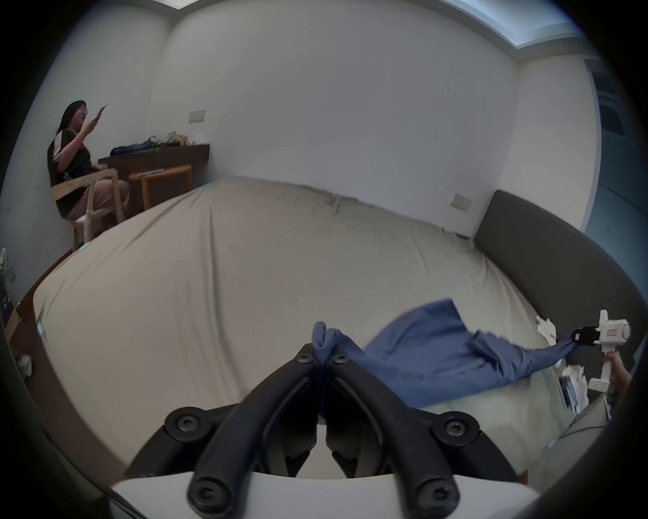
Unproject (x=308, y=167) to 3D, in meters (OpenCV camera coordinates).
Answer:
(-0.110, -0.643, 1.230)

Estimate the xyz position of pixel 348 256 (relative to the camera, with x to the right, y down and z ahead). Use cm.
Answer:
(7.8, -1.3, 60.7)

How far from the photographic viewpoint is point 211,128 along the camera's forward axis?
1108mm

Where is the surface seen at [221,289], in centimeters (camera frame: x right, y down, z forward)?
(-22.1, 6.3, 37.5)

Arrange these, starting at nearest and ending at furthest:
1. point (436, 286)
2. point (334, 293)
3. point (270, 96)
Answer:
point (334, 293)
point (436, 286)
point (270, 96)

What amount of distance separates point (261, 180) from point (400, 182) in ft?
3.226

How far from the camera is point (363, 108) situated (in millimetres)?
975

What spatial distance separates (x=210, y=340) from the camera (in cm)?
27.3

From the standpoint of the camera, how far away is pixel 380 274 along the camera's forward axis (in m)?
0.559

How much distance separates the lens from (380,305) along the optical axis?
1.454 feet

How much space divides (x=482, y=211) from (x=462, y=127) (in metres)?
0.676

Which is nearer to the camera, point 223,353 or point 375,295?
point 223,353

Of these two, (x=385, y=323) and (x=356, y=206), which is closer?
(x=385, y=323)

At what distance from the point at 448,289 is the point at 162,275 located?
0.847 metres

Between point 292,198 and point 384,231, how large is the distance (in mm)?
529

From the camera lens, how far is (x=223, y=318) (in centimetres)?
31.9

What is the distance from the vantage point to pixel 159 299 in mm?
299

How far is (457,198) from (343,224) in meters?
1.021

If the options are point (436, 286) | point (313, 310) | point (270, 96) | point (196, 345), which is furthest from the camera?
point (270, 96)

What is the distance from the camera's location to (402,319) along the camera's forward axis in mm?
402

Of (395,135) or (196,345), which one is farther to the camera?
(395,135)

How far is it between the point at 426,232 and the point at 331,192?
27.09 inches

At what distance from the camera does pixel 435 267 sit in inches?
27.21
